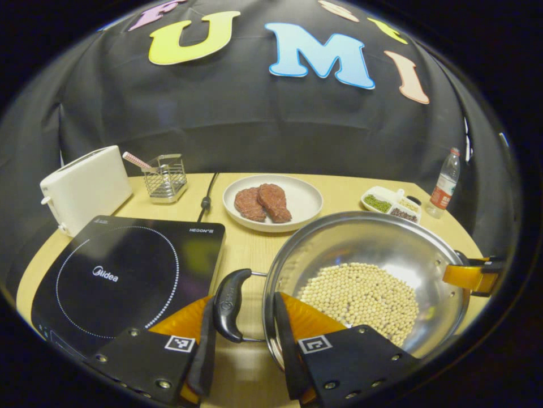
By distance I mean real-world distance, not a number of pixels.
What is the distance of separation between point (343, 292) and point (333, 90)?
1.933 feet

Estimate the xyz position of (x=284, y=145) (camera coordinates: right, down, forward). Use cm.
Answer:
(4.5, -20.8, 54.0)

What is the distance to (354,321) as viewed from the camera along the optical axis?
15.7 cm

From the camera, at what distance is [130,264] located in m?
0.16

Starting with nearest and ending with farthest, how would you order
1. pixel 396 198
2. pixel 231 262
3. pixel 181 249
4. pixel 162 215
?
pixel 181 249
pixel 231 262
pixel 162 215
pixel 396 198

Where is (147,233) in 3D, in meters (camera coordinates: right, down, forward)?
(-0.173, 0.047, 0.209)

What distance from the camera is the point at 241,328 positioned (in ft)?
0.54

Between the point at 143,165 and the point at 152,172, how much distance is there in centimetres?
3.0

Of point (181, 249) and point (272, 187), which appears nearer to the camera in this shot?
point (181, 249)

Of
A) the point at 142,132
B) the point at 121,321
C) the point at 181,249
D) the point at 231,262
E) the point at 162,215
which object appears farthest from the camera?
the point at 142,132

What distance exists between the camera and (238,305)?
4.67 inches

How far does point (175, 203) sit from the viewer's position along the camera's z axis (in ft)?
1.30

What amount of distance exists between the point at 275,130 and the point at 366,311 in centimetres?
54.4

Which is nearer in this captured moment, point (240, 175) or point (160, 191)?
point (160, 191)

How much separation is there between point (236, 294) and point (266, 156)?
0.50 m

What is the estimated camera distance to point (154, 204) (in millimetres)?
389

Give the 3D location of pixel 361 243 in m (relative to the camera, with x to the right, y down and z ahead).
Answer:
(0.135, 0.064, 0.239)

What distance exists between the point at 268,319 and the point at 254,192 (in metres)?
0.33

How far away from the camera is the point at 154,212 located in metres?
0.36

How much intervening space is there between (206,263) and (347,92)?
635 millimetres

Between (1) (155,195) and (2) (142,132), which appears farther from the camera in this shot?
(2) (142,132)

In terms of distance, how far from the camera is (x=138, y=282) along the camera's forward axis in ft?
0.46

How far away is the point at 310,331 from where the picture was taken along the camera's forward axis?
0.08 m
